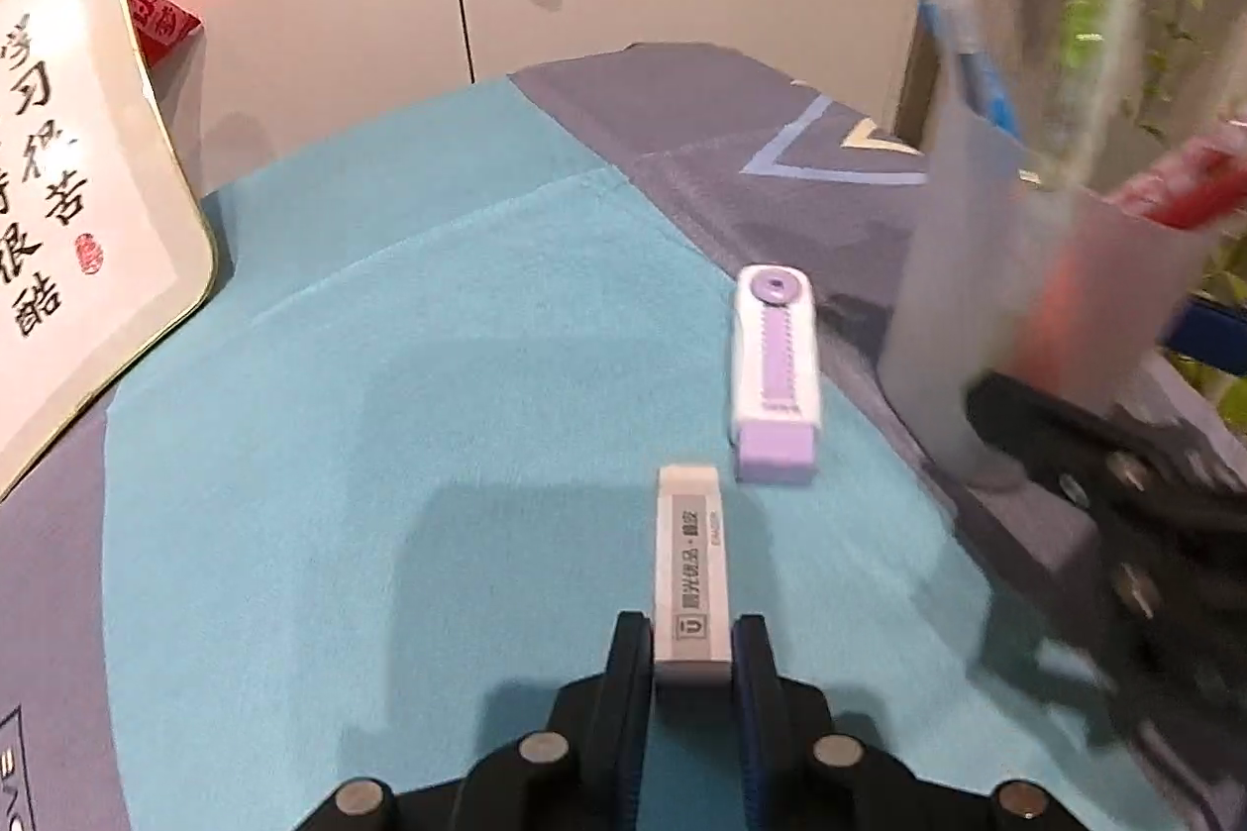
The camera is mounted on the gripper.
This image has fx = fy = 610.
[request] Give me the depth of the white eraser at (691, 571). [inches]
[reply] Estimated at 5.1 in.
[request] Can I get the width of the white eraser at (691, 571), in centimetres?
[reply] 1.6 cm wide.
